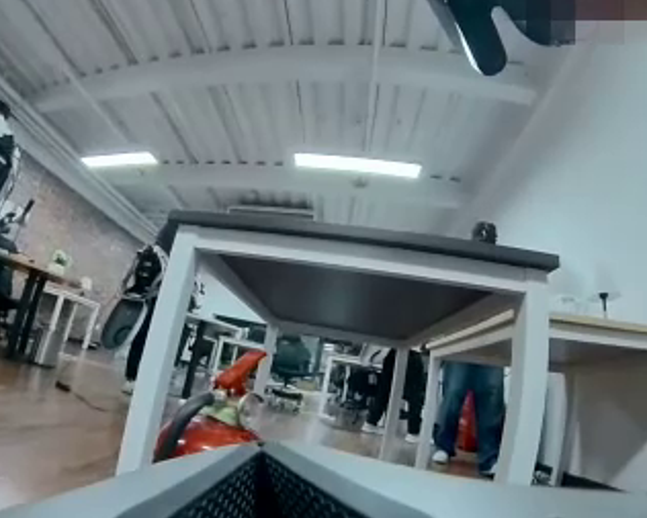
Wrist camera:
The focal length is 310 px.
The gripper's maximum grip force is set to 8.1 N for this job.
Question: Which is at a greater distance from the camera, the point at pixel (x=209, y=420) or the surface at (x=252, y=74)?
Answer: The surface at (x=252, y=74).

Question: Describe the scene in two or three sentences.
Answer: A low camera looks up at a table with a dark top and pale legs in a large indoor room. A red object sits on the floor near the table, and people's legs can be seen behind it. More tables stand around the room, with two bright light fixtures on the ribbed ceiling.

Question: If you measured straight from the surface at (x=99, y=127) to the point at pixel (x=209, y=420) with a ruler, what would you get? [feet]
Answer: 15.5 feet.

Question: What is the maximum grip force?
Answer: The maximum grip force is 8.1 N.

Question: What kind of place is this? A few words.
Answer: An indoor workshop or office

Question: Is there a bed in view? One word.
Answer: No

